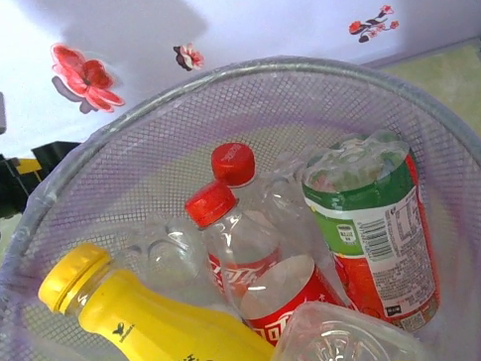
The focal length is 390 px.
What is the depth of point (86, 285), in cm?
20.9
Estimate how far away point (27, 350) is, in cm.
20.5
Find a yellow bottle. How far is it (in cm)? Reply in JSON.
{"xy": [166, 335], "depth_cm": 21.2}
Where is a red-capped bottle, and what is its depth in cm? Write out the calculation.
Position in the image: (263, 273)
Endpoints: (219, 285), (283, 238)
Span in pixels = sqrt((283 - 219)^2 + (285 - 238)^2) = 79 px
Real span: about 5.5 cm
Depth = focal length * real span / span in pixels = 390 * 5.5 / 79 = 27.2 cm
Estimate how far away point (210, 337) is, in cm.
21.6
